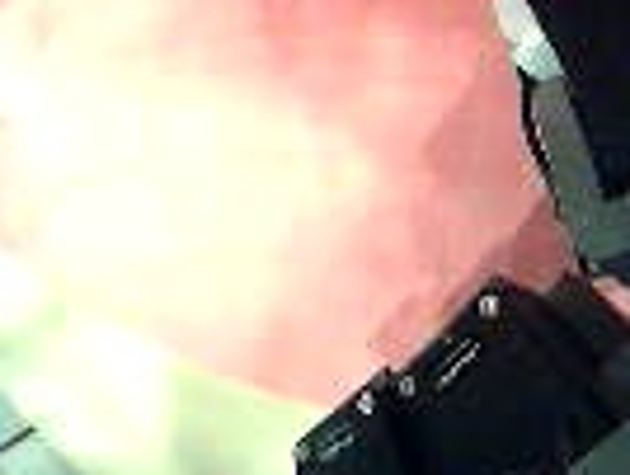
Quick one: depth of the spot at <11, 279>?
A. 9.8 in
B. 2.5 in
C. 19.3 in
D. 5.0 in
A
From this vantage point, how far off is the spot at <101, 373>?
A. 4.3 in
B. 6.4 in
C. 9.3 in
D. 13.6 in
C
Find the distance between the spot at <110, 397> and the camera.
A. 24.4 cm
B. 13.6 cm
A
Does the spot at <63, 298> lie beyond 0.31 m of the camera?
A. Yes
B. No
B
